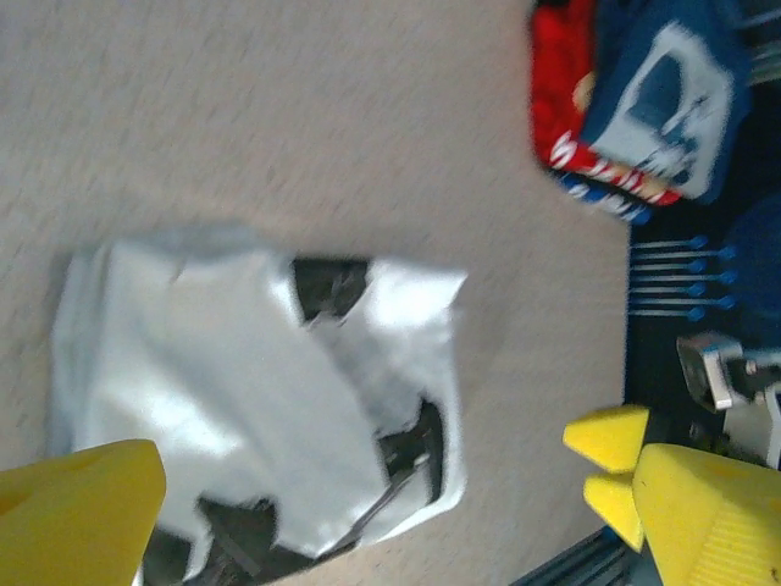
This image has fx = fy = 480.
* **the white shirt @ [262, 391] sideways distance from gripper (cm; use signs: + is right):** -8
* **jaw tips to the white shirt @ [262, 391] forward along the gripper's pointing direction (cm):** 14
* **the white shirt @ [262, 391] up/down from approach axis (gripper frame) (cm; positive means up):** -10
